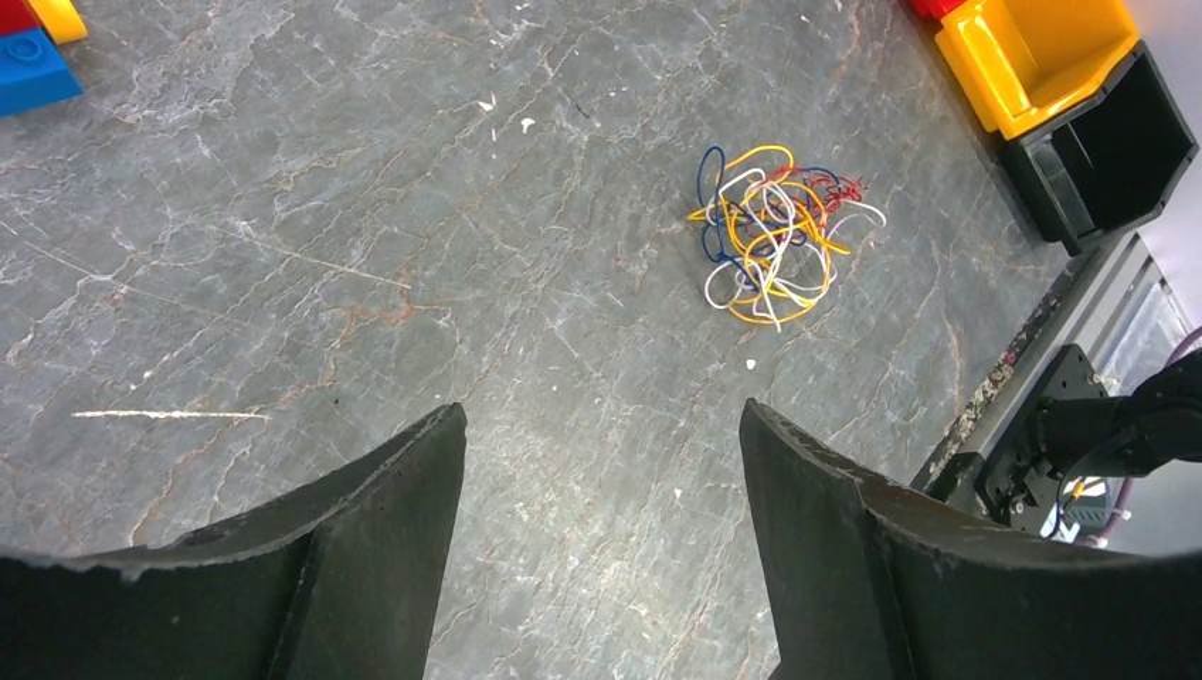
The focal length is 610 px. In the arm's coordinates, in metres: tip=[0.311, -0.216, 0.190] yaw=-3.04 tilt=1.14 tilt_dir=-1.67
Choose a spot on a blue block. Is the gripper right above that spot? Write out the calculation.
Blue block: pixel (31, 71)
Going straight down, the gripper lands at: (465, 452)
Gap right in the image ≈ -0.176 m
Gap up in the image ≈ 0.135 m
Image right, in the arm's axes = (cos(yaw), sin(yaw)) = (cos(-3.04), sin(-3.04)) = (-0.995, -0.101)
Image up, in the arm's axes = (-sin(yaw), cos(yaw)) = (0.101, -0.995)
Move = gap right × image right + gap up × image up = -0.176 × (-0.995, -0.101) + 0.135 × (0.101, -0.995) = (0.189, -0.117) m
Target = tip + move = (0.311, -0.216) + (0.189, -0.117) = (0.500, -0.333) m
Length of the move = √(0.189² + (-0.117)²) = 0.222 m
Lined up (within 0.02 m)? 0.222 ≥ 0.02, so no
